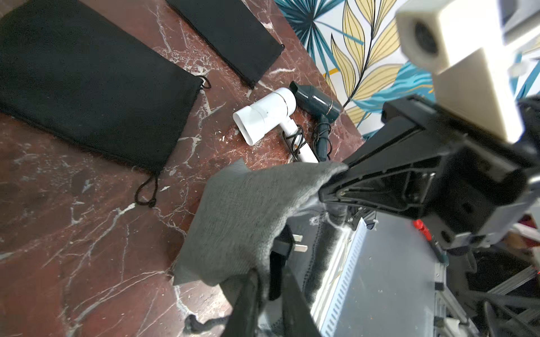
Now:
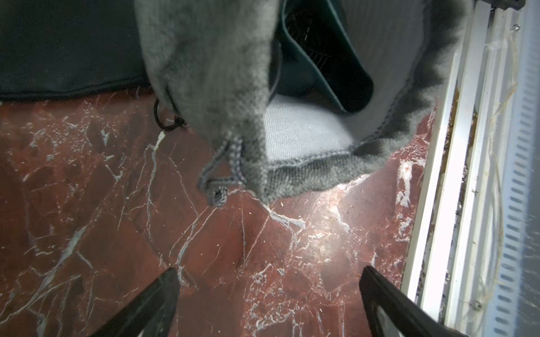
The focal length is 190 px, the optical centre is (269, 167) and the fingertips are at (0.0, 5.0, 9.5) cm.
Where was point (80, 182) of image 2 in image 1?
[36, 212]
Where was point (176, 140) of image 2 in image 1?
[140, 214]
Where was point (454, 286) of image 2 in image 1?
out of view
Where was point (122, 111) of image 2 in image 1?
[113, 174]
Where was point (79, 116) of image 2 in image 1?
[76, 161]
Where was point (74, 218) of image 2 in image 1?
[6, 241]
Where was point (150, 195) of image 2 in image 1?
[93, 248]
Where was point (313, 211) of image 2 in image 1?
[207, 310]
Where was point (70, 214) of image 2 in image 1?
[4, 235]
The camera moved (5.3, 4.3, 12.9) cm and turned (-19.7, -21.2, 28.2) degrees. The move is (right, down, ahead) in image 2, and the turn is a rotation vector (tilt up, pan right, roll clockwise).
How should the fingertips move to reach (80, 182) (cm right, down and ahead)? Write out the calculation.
Same point in image 1: (36, 212)
Lens distortion: small
Corrected for the turn = (36, 212) rotated by (19.7, 21.2, -28.2) degrees = (187, 203)
Shift in x = 187 - 80 = 107 px
Pixels from centre = 187 - 269 = -82 px
Depth = (focal length * move right - pixels from centre * move ahead) / shift = (190 * 5.3 - (-82) * 12.9) / 107 = (1007 - (-1057.8)) / 107 = 2064.8 / 107 = 19.3 cm
Right of the camera = (x - centre x) * depth / focal length = (80 - 269) * 19.3 / 190 = -19.2 cm
Down from the camera = (y - centre y) * depth / focal length = (182 - 167) * 19.3 / 190 = 1.5 cm
From the fingertips = (right, down, depth) - fingertips = (-19.2, 1.5, 19.3) - (0.0, 5.0, 9.5) = (-19.2, -3.5, 9.8) cm
Would closing now pinch that exact spot? no
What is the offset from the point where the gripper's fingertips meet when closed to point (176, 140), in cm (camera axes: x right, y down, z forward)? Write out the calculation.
Same point in image 1: (140, 214)
Lens distortion: small
Corrected for the turn = (140, 214) rotated by (19.7, 21.2, -28.2) degrees = (243, 177)
Shift in x = 243 - 176 = 67 px
Pixels from centre = 243 - 269 = -26 px
Depth = (focal length * move right - pixels from centre * move ahead) / shift = (190 * 5.3 - (-26) * 12.9) / 67 = (1007 - (-335.4)) / 67 = 1342.4 / 67 = 20.0 cm
Right of the camera = (x - centre x) * depth / focal length = (176 - 269) * 20.0 / 190 = -9.8 cm
Down from the camera = (y - centre y) * depth / focal length = (140 - 167) * 20.0 / 190 = -2.8 cm
From the fingertips = (right, down, depth) - fingertips = (-9.8, -2.8, 20.0) - (0.0, 5.0, 9.5) = (-9.8, -7.8, 10.5) cm
Would closing now pinch that exact spot? no
